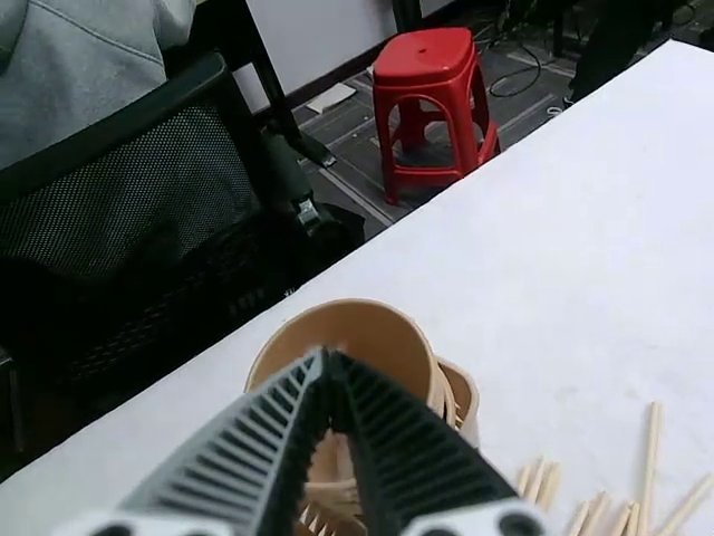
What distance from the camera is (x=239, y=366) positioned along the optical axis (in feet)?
1.514

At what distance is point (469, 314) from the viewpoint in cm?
43.3

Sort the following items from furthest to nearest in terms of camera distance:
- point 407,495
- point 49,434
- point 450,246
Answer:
point 49,434 → point 450,246 → point 407,495

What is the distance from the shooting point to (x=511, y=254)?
18.26 inches

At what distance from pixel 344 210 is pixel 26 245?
52.2 cm

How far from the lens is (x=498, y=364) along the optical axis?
0.395m

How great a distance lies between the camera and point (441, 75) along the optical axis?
129.1 centimetres

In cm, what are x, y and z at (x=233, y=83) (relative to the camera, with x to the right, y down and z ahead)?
(-12.2, -18.3, 49.9)

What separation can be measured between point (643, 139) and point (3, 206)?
0.623 meters

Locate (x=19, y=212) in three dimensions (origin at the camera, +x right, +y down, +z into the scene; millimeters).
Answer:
(-323, -54, 483)

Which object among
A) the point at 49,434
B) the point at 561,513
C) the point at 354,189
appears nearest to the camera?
the point at 561,513

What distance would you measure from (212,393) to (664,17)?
59.96 inches

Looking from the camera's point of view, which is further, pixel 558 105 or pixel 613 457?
pixel 558 105

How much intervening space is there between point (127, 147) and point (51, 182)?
0.075 meters

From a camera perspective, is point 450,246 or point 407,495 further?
point 450,246

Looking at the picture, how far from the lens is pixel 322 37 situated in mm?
1966

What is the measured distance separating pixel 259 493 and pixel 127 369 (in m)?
0.730

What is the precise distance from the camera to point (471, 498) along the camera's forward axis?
8.5 centimetres

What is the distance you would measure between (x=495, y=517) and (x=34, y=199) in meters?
0.528

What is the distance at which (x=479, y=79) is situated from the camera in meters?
1.498

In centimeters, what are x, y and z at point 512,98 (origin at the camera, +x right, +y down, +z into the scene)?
(55.3, -60.6, 180.4)

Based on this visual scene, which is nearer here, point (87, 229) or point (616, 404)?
point (616, 404)

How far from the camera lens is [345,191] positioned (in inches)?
65.00
